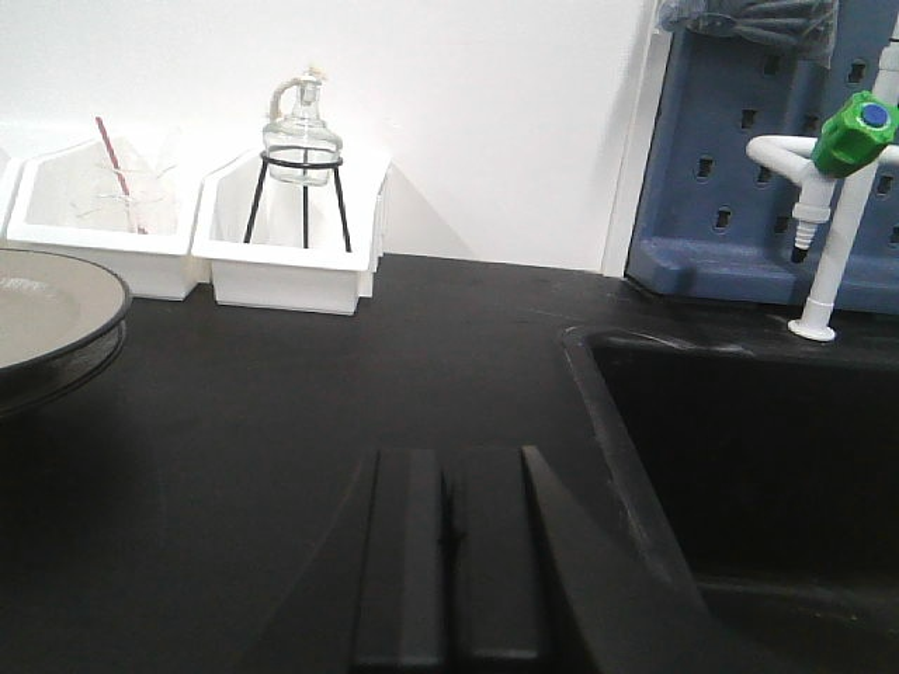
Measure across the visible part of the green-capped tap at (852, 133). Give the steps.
Actual span ≈ 4.0 cm
Edge pixels: (833, 114), (877, 158)
Apparent span = √((877 - 833)² + (158 - 114)²) = 62 px
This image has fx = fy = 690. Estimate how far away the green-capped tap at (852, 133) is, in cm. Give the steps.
Distance = focal length · actual span / apparent span = 690 · 4.0 / 62 = 44.5 cm
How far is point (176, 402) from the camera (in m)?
0.487
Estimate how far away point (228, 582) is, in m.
0.339
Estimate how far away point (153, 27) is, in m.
0.756
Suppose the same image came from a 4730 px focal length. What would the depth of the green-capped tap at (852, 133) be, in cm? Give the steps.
Distance = focal length · actual span / apparent span = 4730 · 4.0 / 62 = 305.2 cm
